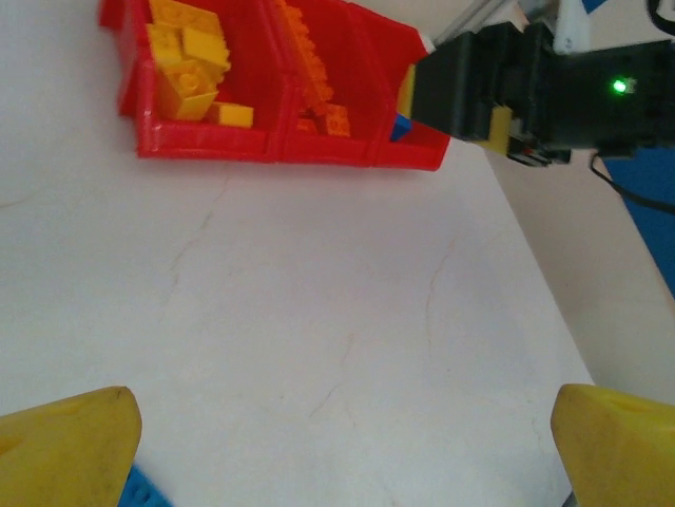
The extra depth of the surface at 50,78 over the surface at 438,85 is 6.0cm.
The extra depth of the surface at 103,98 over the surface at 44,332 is 7.9cm.
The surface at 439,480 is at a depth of 38.2cm.
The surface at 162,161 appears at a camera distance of 33.9cm.
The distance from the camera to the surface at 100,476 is 8.2cm.
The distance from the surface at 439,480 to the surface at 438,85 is 34.1cm.
